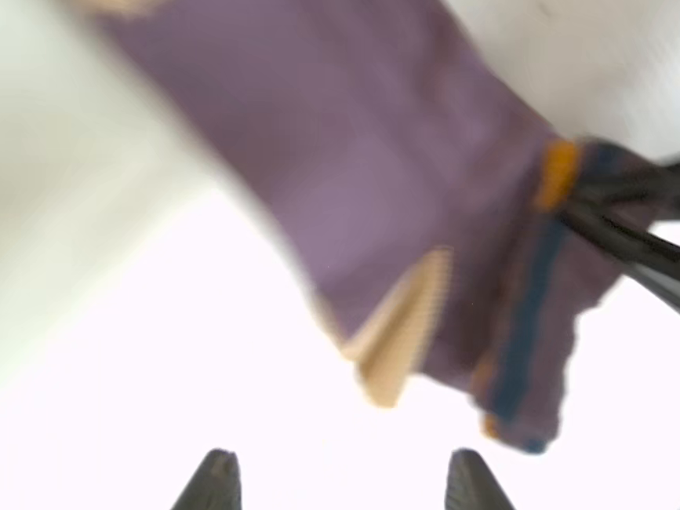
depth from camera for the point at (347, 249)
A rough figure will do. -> 173 mm.
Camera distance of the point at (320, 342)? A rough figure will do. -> 188 mm.
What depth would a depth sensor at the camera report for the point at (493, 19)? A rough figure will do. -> 171 mm.
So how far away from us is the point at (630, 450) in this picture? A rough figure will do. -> 250 mm.
